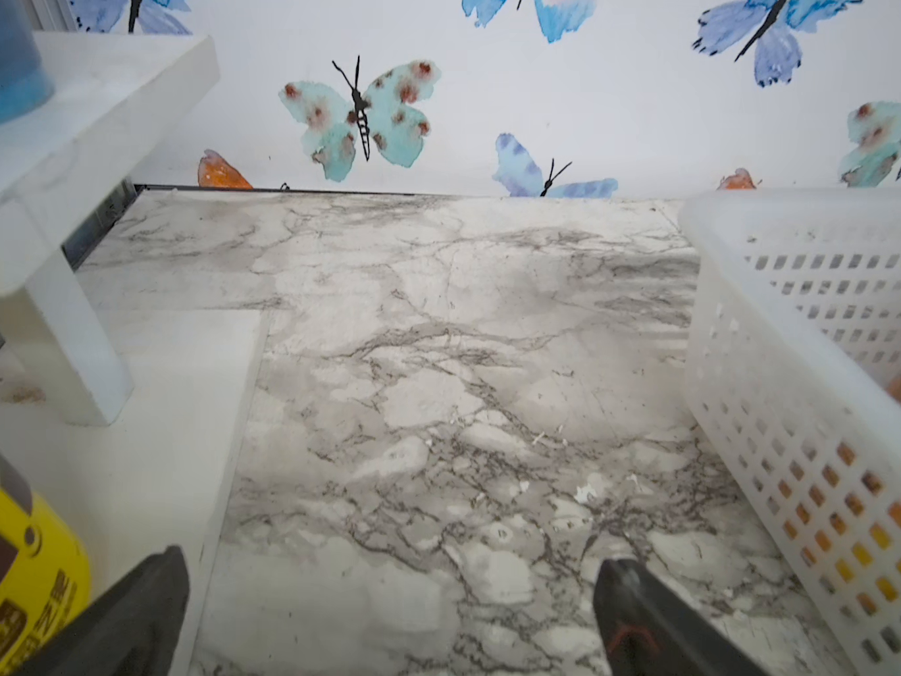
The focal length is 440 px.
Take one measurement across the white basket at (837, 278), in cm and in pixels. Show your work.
Physical size ≈ 20.0 cm
Edges: (848, 190), (848, 653)
Size in the image = 653 - 190 = 463 px
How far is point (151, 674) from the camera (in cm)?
8.6
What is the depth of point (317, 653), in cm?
16.9
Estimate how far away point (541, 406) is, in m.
0.256
